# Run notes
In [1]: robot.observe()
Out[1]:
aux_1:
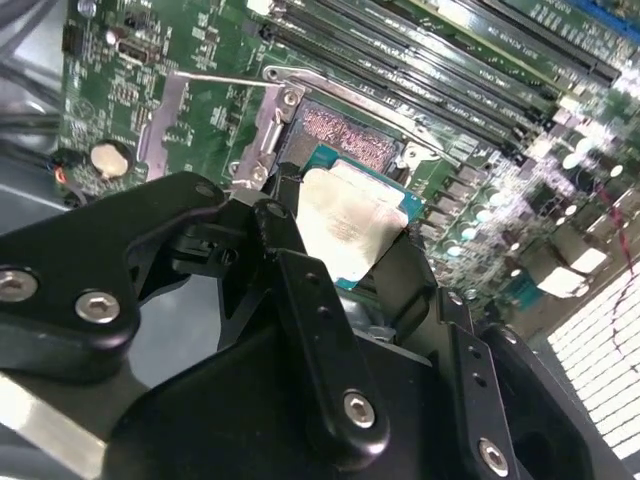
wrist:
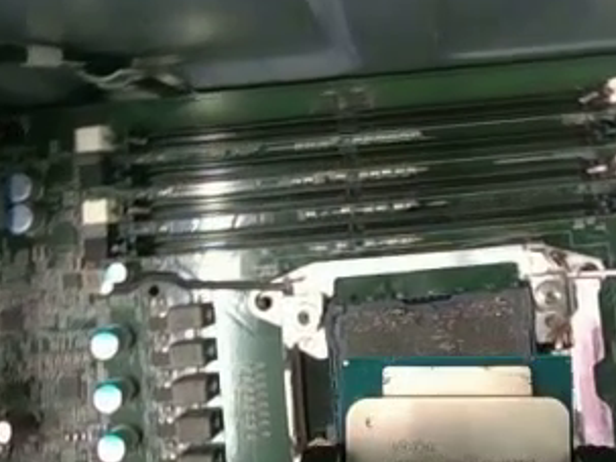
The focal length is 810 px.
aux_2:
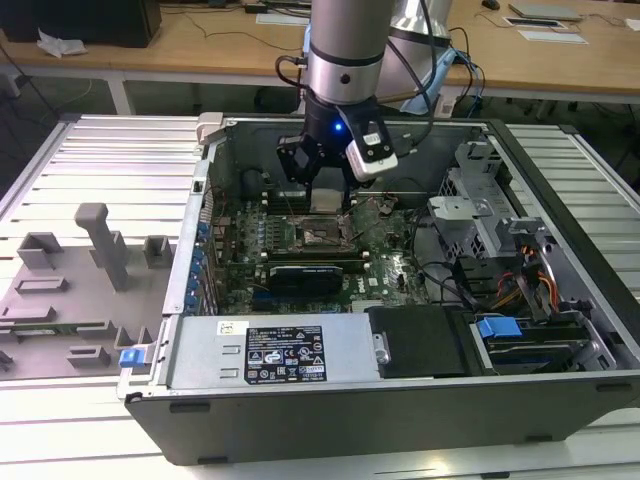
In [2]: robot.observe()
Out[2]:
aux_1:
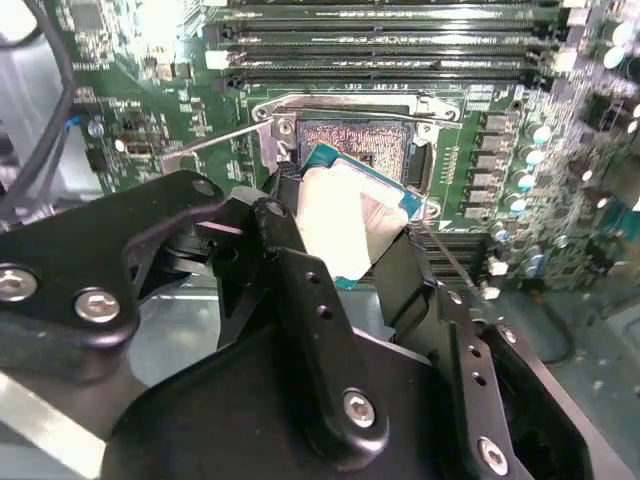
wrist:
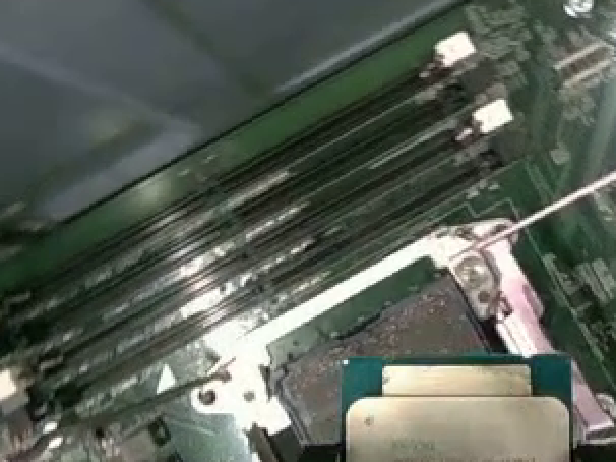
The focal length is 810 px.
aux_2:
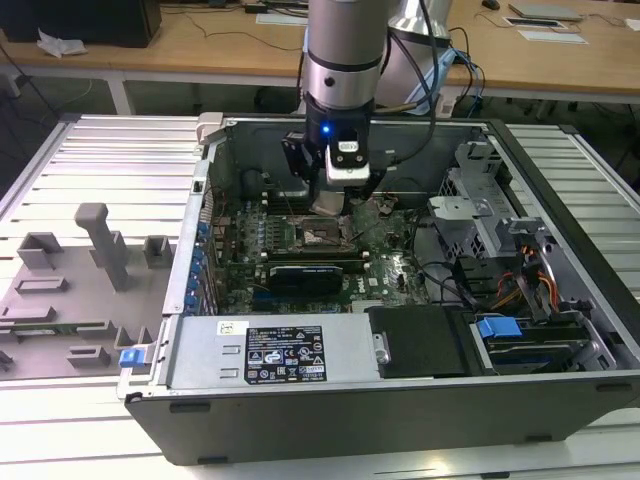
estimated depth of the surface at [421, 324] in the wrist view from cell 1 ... 22.9cm
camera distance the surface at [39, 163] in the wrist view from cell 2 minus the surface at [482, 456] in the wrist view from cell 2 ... 3.9cm
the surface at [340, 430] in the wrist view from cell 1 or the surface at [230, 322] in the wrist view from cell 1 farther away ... The surface at [230, 322] in the wrist view from cell 1
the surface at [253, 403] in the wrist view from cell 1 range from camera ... 24.0cm
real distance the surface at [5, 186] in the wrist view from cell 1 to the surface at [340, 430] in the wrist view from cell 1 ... 14.3cm
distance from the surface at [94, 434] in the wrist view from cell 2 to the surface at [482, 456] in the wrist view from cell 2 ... 12.8cm
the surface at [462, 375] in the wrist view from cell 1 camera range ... 15.7cm
